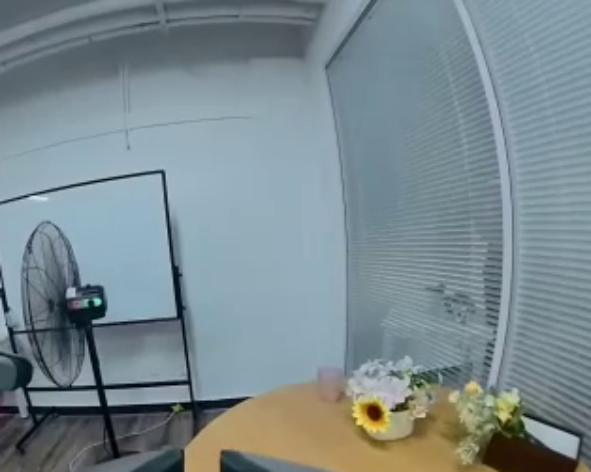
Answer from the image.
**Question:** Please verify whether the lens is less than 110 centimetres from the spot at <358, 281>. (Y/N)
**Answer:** N

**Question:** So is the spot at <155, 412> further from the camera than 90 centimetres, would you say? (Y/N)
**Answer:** Y

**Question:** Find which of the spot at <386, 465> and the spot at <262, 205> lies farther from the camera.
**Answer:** the spot at <262, 205>

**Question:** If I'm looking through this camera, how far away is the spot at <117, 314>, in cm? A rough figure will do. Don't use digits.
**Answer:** one hundred fifty-six centimetres

